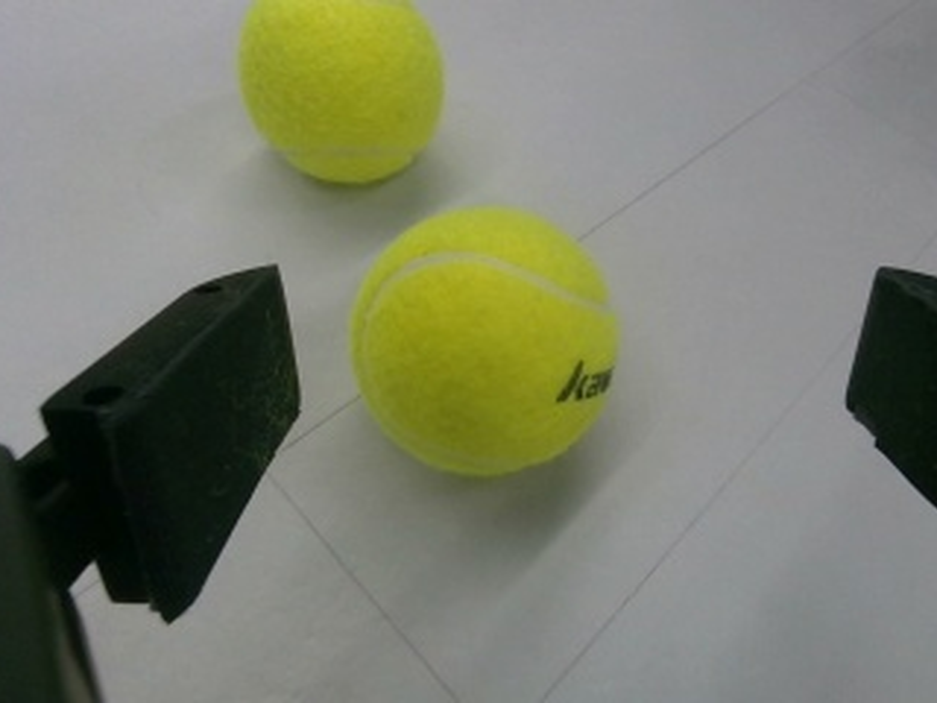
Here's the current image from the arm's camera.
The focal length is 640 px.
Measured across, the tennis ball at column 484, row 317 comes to 0.061 m.
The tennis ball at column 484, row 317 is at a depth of 0.131 m.
